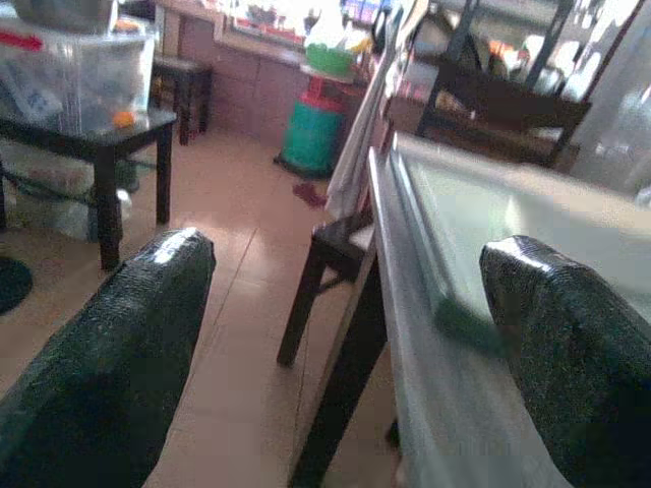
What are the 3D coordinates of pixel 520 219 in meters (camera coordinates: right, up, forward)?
(0.148, 0.015, 0.317)

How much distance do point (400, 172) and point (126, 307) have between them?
333 mm

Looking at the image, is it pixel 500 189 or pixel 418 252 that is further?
pixel 500 189

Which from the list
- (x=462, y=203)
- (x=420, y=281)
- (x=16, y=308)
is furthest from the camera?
(x=16, y=308)

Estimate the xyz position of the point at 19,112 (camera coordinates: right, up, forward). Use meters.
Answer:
(-0.766, 0.316, 1.036)

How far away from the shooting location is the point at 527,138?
102.4 cm

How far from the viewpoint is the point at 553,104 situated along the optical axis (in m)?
0.985

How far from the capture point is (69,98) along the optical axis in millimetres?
1013

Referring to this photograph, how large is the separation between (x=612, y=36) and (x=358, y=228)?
894 millimetres

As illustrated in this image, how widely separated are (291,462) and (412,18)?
116.6 cm

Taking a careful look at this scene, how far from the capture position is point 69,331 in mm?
61

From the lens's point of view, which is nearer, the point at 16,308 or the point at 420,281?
the point at 420,281

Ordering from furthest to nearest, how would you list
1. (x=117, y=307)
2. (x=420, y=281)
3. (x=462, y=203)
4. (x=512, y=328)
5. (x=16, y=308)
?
(x=16, y=308) > (x=462, y=203) > (x=420, y=281) > (x=512, y=328) > (x=117, y=307)

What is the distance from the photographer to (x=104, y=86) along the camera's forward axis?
1103 mm

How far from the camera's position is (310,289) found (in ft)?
3.321

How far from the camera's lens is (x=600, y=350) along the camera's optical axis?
0.061 meters

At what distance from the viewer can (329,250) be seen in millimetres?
929

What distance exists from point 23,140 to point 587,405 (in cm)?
132.4

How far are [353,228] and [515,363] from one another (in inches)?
36.44

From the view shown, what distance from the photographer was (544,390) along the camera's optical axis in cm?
7.5

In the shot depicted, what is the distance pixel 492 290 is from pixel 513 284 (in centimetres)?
1.1

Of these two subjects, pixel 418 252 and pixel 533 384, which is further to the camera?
pixel 418 252

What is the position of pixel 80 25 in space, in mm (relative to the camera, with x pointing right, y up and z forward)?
(-602, 522, 1017)
